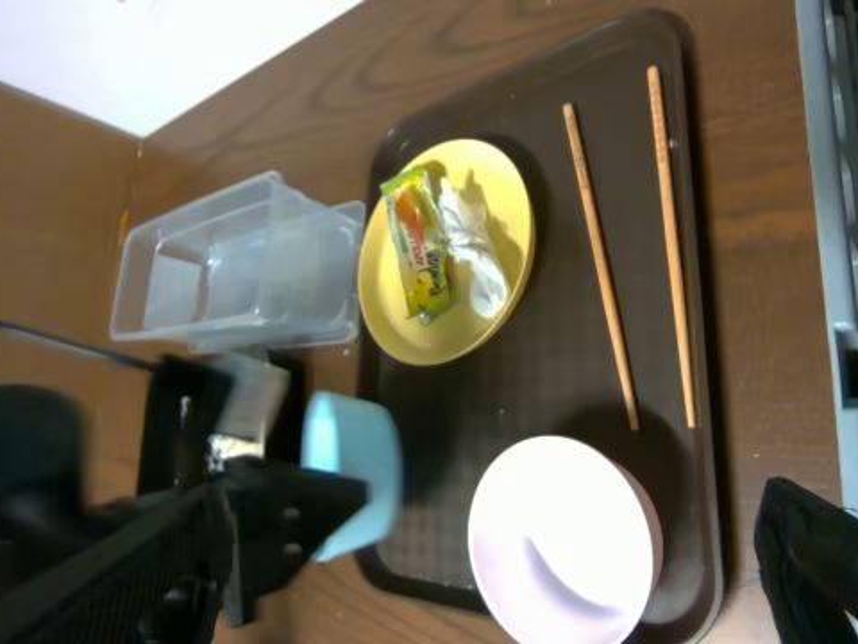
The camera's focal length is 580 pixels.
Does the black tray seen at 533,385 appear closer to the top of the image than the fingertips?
Yes.
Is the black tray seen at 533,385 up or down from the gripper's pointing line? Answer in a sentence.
In the end effector's frame, the vertical direction toward the black tray seen at 533,385 is down.
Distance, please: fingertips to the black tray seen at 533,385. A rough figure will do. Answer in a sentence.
The black tray sits 31 centimetres from the gripper's fingertips.
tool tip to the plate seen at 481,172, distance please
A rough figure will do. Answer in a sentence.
The separation between the fingertips and the plate seen at 481,172 measures 40 centimetres.
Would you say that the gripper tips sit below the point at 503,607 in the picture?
No.
